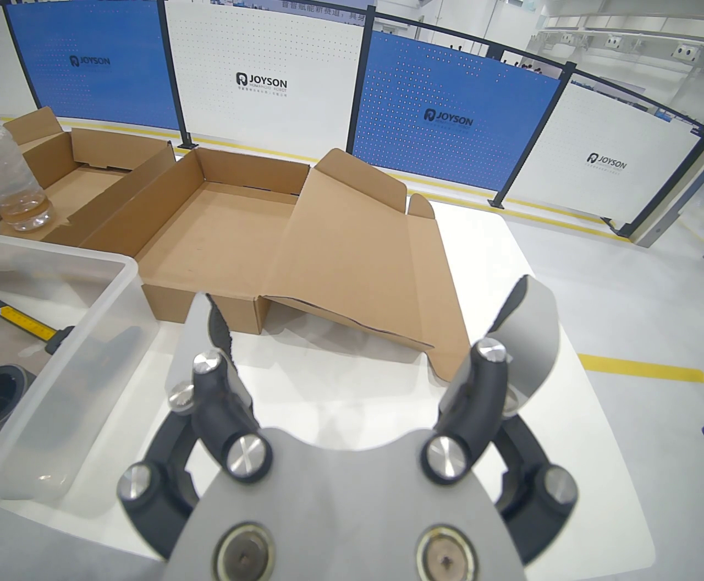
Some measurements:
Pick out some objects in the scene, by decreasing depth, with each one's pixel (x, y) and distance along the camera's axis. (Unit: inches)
open cardboard box: [86, 175]; 18.3 in
open cardboard box: [336, 240]; 14.5 in

